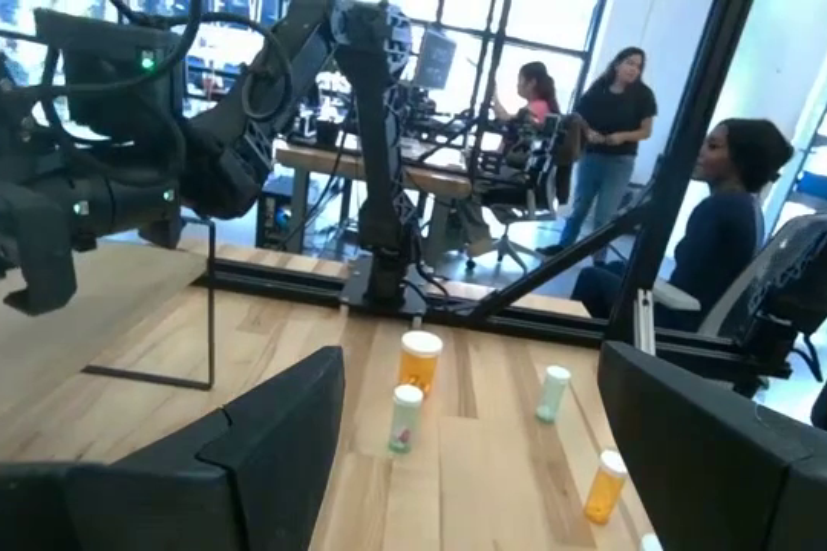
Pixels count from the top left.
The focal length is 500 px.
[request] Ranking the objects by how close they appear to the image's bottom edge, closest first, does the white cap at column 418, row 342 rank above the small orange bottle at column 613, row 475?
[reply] no
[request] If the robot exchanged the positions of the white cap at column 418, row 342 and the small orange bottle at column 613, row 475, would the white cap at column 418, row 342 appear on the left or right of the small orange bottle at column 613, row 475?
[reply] right
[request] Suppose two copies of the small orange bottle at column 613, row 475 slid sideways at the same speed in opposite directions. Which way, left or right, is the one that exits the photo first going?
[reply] right
